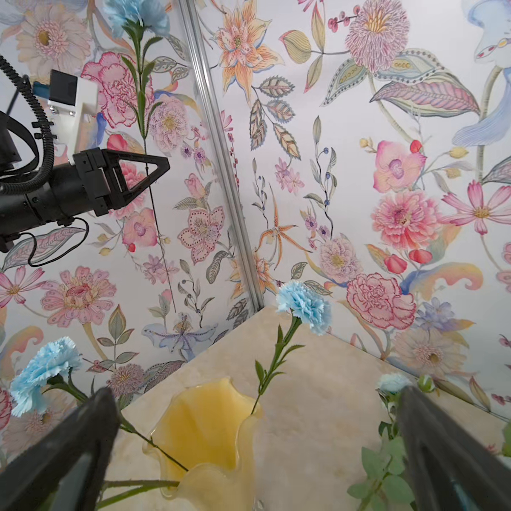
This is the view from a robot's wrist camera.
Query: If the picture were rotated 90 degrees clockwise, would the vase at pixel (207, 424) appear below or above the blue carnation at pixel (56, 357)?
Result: Below.
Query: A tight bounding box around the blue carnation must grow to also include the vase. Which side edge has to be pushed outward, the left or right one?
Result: Right.
